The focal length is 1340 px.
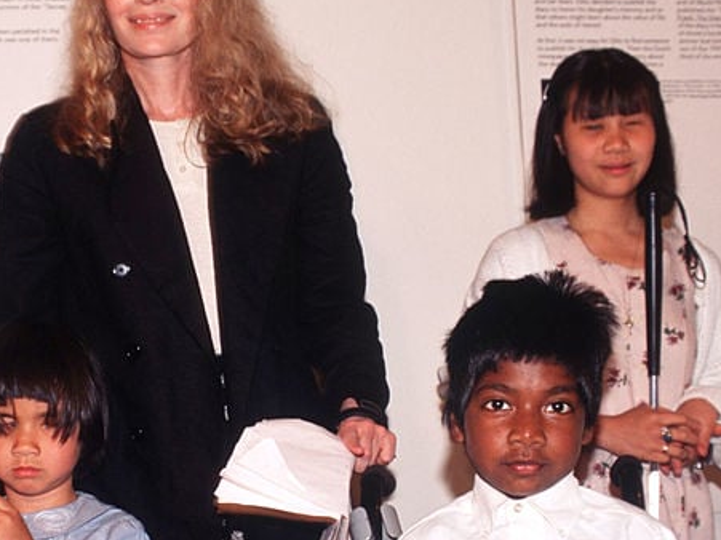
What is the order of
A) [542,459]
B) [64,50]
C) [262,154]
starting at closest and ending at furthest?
[542,459]
[262,154]
[64,50]

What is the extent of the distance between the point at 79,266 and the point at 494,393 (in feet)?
3.31

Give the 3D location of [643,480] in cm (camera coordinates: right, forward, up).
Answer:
(61, 294, -45)

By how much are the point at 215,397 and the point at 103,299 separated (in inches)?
13.2

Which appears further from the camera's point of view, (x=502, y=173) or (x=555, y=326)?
(x=502, y=173)

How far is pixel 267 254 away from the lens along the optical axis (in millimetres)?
2963

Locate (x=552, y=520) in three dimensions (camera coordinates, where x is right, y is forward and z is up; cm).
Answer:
(36, 256, -47)

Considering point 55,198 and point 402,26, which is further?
point 402,26

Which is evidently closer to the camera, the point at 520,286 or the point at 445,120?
the point at 520,286

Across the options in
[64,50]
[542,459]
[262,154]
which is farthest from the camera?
[64,50]

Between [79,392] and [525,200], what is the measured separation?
195 cm

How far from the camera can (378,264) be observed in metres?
4.16

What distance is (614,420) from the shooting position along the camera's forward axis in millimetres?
3024

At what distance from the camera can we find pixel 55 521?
2.64 meters

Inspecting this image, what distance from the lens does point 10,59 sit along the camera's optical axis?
3987mm

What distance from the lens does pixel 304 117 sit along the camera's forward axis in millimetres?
3121

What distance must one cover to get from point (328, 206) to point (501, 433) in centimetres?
79

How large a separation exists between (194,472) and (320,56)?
1.74 metres

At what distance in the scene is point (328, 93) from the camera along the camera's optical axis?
4.15 meters

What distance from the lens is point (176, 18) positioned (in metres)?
2.99

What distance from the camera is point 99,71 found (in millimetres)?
3086

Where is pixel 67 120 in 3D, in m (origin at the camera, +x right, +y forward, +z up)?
(-0.66, 3.01, 0.34)

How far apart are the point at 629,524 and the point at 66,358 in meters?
1.14
